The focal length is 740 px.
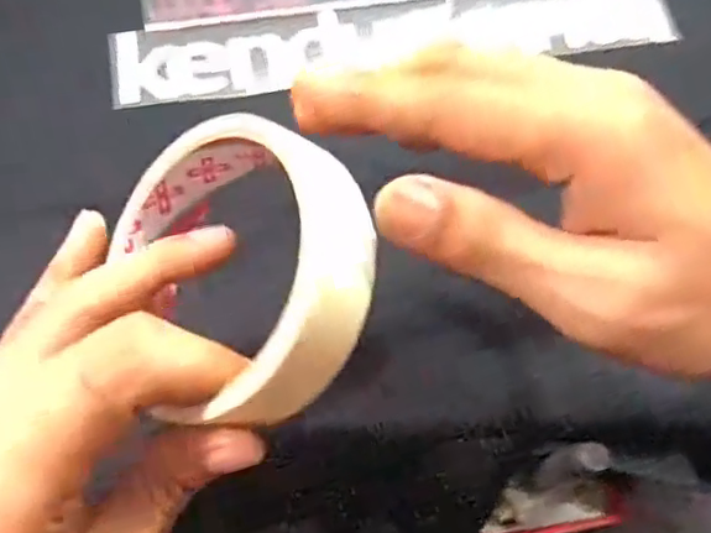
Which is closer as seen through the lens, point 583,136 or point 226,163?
point 583,136

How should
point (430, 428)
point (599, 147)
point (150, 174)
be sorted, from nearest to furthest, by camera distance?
point (599, 147) < point (150, 174) < point (430, 428)

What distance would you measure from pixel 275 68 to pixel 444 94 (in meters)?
0.198

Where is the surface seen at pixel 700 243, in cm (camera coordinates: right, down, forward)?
(8.7, -0.6, 19.0)

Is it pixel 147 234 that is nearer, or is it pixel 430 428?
pixel 147 234

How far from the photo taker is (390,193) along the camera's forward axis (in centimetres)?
19.2

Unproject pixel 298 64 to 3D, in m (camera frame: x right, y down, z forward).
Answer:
(-0.030, -0.106, 0.381)

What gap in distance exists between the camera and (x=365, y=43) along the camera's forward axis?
38.9 centimetres

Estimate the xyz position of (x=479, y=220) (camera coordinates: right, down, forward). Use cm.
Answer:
(3.2, -1.2, 19.4)

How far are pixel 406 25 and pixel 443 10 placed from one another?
2.2 cm

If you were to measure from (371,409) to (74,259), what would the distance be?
28.8 centimetres

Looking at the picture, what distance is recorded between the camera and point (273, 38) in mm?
384

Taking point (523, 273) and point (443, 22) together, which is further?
point (443, 22)

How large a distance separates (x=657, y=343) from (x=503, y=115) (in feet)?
0.234

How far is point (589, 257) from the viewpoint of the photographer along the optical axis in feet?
0.626

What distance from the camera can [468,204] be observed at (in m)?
0.194

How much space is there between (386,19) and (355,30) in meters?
0.018

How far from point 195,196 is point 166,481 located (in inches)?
3.52

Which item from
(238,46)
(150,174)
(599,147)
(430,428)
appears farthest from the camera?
(430,428)

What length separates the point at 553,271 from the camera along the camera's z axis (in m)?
0.192

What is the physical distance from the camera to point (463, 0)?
1.298 ft

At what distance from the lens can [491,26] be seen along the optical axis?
0.392 m

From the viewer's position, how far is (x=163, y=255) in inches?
8.83
